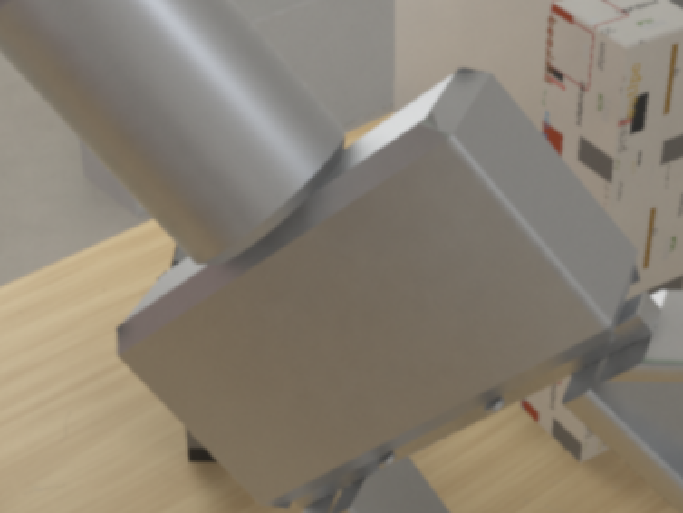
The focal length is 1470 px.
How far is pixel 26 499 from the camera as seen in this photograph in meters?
0.552

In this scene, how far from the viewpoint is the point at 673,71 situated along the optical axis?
0.472m

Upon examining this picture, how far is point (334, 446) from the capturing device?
338 mm

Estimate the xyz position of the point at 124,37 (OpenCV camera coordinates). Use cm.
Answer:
(-4.3, -4.3, 29.4)

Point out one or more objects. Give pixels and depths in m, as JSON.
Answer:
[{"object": "box", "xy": [680, 124], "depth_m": 0.488}]

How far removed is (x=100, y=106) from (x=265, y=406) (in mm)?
82

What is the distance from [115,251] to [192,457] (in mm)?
146

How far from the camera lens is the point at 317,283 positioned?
313mm

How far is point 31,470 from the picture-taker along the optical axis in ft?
1.851

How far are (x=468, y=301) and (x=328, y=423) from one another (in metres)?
0.052

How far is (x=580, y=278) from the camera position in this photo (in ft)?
0.959

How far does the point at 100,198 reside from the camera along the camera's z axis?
7.782ft

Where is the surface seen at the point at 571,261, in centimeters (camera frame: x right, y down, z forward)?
(4.6, 0.1, 29.3)

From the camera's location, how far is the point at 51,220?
232.5cm
